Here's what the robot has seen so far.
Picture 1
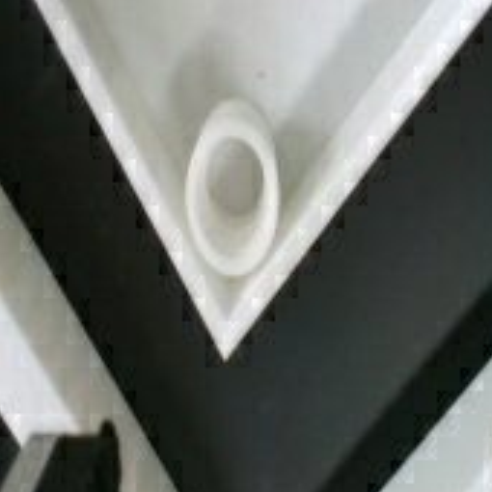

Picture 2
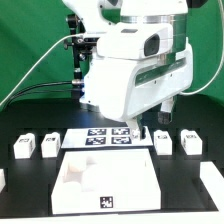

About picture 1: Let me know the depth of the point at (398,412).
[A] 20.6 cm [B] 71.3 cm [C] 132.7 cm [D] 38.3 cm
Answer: [A]
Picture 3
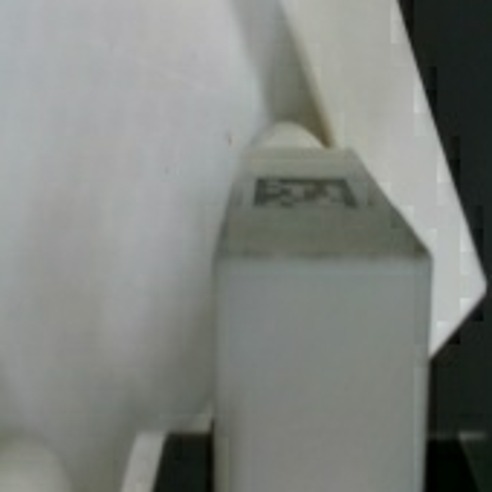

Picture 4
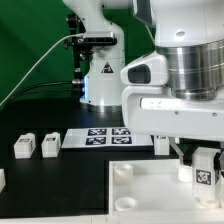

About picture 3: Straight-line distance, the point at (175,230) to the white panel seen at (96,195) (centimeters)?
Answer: 2.7 cm
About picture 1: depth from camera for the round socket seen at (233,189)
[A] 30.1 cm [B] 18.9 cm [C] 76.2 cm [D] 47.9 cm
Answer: [B]
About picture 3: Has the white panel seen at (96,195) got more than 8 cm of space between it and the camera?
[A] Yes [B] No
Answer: [A]
